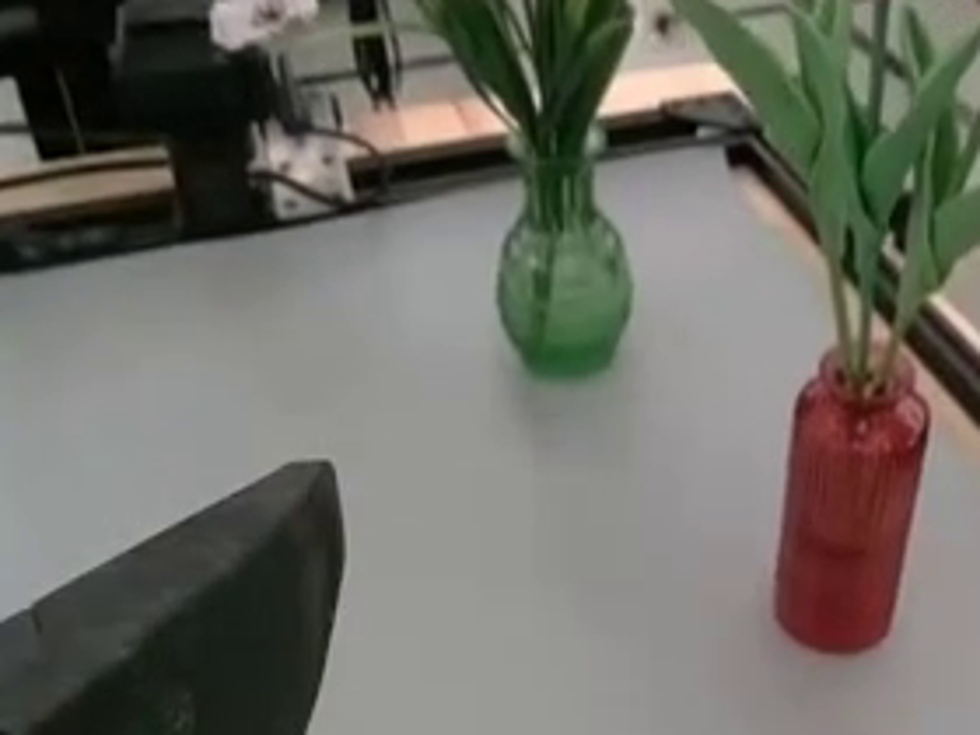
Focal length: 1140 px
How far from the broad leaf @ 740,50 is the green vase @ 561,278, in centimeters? Approximately 23.9 cm.
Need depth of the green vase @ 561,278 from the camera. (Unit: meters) I'd say 0.591 m.
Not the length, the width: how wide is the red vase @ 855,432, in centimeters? Close to 4.8 cm.
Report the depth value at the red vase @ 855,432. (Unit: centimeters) About 41.8 cm from the camera.
